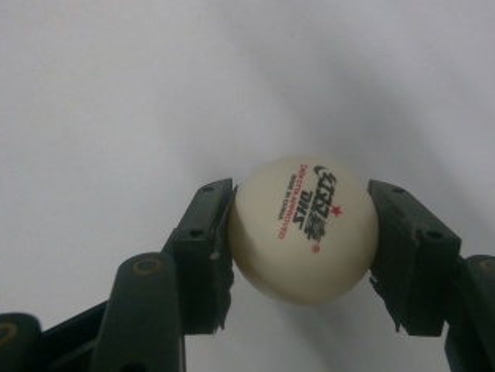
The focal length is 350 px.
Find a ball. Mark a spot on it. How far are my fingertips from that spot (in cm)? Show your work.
Where the fingertips would meet: at (292, 209), depth: about 11.2 cm
Ball: at (304, 216), depth: about 8.2 cm
Forward = object depth - fingertip depth = 8.2 - 11.2 = -3.0 cm
Right of the fingertips: about 0.1 cm
Down from the fingertips: about 0.0 cm
Straight-line distance = sqrt(forward^2 + right^2 + down^2) = sqrt((-3.0)^2 + 0.1^2 + 0.0^2) = 3.0 cm
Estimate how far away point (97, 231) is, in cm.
14.7
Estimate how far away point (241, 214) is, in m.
0.09
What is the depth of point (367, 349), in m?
0.15
